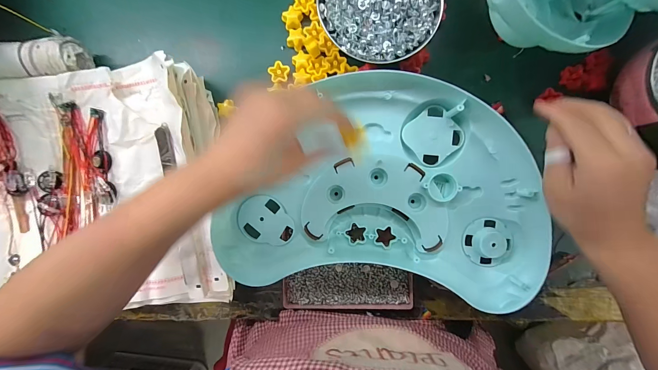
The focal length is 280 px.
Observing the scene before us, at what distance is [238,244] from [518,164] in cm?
30.7

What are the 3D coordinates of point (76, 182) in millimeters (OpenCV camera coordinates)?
(-316, -3, 347)

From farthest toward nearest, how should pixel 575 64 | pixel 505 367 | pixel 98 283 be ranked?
pixel 505 367 > pixel 575 64 > pixel 98 283

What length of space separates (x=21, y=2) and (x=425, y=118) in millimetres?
524

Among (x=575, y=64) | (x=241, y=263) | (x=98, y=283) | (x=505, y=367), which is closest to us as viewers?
(x=98, y=283)

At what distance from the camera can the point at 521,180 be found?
286mm

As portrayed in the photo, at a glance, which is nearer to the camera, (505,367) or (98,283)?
(98,283)

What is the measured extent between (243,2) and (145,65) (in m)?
0.152

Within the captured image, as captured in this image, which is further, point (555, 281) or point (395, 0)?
point (555, 281)

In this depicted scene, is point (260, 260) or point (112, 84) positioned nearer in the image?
point (260, 260)

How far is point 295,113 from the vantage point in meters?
0.194

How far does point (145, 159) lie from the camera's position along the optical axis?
1.149 ft

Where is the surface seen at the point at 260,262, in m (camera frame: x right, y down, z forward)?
(-0.074, 0.084, 0.303)

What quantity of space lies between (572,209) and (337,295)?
253 millimetres

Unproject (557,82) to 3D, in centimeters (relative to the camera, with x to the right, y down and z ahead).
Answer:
(27.7, -12.4, 33.7)

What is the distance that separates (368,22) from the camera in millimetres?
314

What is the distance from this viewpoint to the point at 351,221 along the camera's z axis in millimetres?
328

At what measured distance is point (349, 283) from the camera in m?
0.350

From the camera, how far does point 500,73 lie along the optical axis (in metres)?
0.343

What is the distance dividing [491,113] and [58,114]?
494 millimetres

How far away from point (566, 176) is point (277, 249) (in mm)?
281

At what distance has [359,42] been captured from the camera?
30.8 centimetres

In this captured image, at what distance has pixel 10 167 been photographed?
0.336 metres
